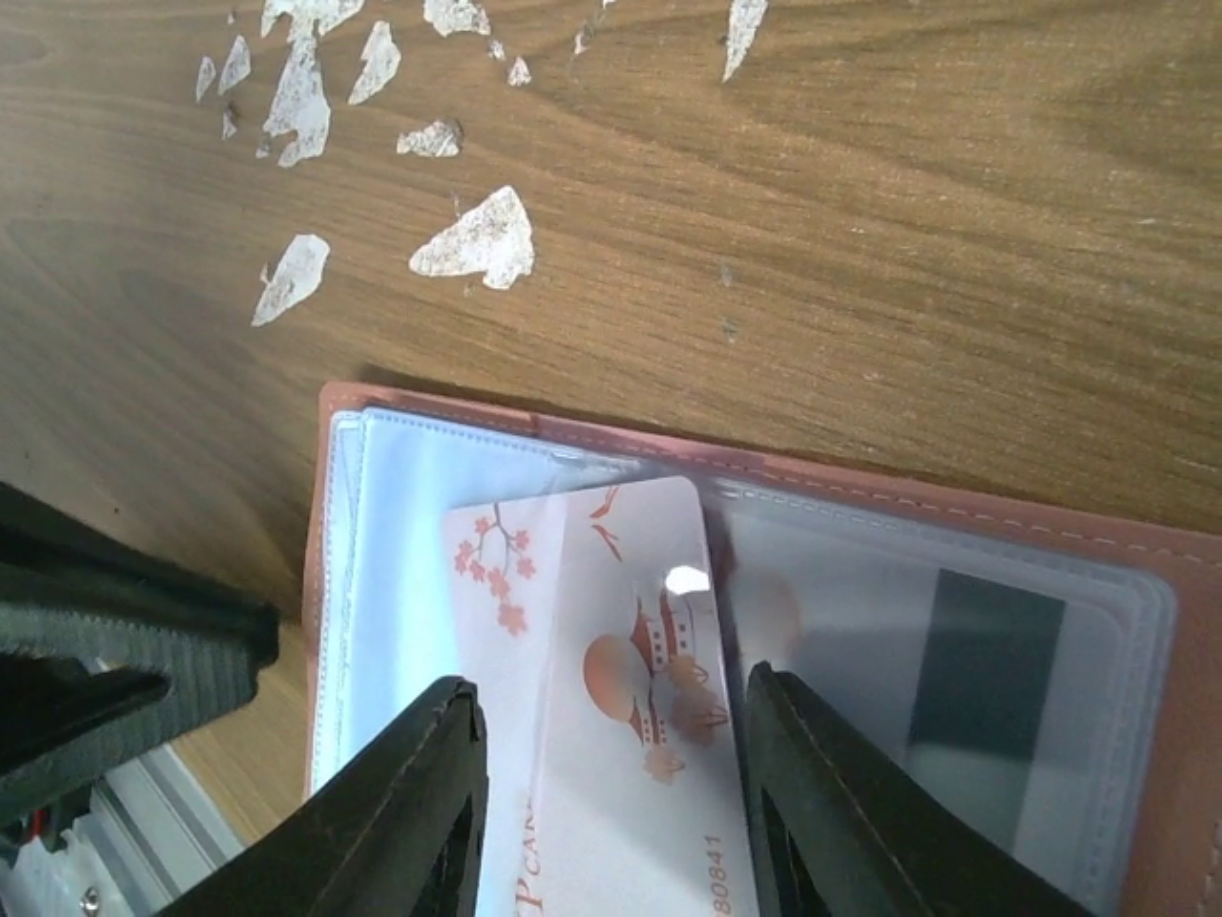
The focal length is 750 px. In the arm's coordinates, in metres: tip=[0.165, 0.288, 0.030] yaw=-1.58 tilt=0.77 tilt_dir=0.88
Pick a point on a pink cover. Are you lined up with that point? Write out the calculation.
Pink cover: at (1177, 845)
Where the gripper would land if lowered straight down: (666, 695)
Error right in the image ≈ 0.058 m
Error up in the image ≈ -0.007 m
Image right, in the arm's axes = (cos(yaw), sin(yaw)) = (cos(-1.58), sin(-1.58)) = (-0.009, -1.000)
Image up, in the arm's axes = (-sin(yaw), cos(yaw)) = (1.000, -0.009)
Move = error right × image right + error up × image up = 0.058 × (-0.009, -1.000) + (-0.007) × (1.000, -0.009) = (-0.008, -0.058) m
Target = tip + move = (0.165, 0.288) + (-0.008, -0.058) = (0.157, 0.230) m
Length of the move = √((-0.008)² + (-0.058)²) = 0.059 m
Lined up (within 0.02 m)? 0.059 ≥ 0.02, so no
